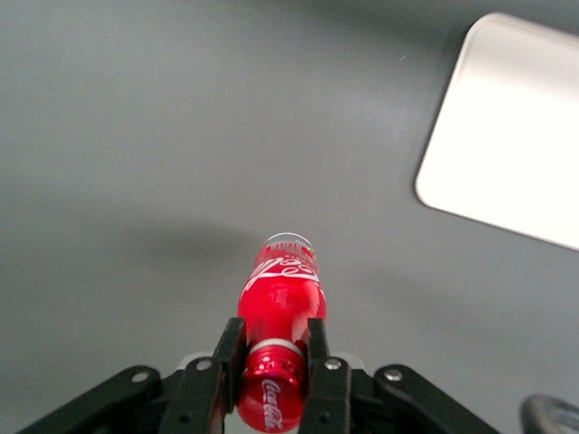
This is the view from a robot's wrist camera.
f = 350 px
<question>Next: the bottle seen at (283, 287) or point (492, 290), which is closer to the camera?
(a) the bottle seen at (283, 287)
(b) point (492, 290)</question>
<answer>a</answer>
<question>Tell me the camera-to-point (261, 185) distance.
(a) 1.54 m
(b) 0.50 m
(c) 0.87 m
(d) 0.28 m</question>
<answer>b</answer>
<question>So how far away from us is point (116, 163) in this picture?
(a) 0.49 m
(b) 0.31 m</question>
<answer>a</answer>
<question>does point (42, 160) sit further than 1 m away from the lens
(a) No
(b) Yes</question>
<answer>a</answer>
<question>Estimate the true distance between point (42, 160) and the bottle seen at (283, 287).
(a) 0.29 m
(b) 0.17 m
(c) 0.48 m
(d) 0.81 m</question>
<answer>c</answer>
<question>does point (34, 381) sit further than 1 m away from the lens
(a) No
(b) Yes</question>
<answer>a</answer>
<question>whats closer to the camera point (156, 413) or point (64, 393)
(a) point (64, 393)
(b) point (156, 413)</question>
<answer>b</answer>
